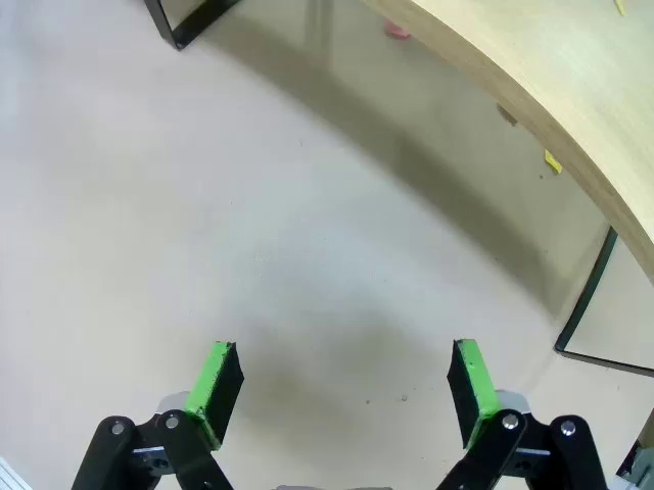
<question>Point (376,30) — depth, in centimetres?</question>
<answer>Approximately 26.4 centimetres.</answer>
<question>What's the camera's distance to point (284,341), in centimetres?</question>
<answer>Approximately 24.1 centimetres.</answer>
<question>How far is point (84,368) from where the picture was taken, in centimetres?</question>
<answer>Approximately 22.5 centimetres.</answer>
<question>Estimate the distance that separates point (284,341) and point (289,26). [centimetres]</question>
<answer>Approximately 24.2 centimetres.</answer>
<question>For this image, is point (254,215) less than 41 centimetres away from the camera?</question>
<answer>Yes.</answer>
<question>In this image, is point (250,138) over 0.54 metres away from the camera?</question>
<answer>No.</answer>
